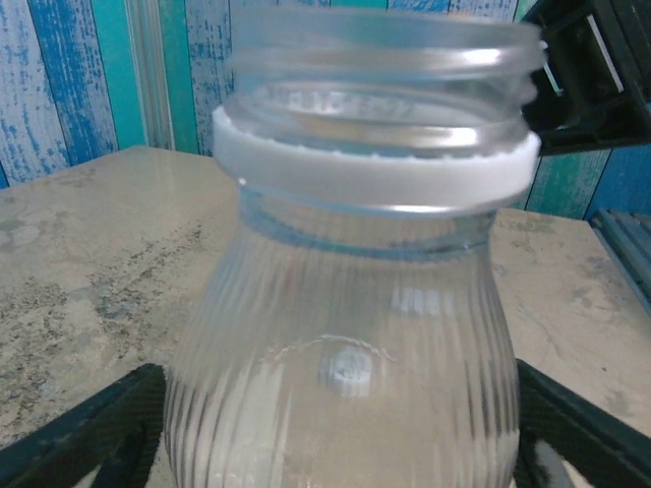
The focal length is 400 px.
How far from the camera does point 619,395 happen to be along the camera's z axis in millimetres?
260

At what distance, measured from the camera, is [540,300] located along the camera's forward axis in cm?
35.2

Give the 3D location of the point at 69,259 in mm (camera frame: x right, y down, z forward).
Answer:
(-234, 14, 357)

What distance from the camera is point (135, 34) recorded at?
638mm

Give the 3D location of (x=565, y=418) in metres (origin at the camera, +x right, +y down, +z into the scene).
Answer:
(0.041, 0.030, 0.067)

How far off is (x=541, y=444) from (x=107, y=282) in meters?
0.34

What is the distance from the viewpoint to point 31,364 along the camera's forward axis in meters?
0.25

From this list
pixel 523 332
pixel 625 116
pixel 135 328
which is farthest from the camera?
pixel 523 332

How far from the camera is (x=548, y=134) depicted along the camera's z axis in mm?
160

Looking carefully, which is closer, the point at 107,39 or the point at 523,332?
the point at 523,332

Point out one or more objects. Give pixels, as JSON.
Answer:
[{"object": "uncapped clear ribbed bottle", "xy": [346, 306]}]

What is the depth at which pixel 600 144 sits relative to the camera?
14.7cm

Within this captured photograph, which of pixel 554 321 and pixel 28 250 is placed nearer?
pixel 554 321

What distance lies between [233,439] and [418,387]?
0.103ft

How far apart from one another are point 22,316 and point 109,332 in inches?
2.74

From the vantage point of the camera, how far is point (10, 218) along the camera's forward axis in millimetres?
418

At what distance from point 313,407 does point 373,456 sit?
12 mm

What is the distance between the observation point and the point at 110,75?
2.032 feet
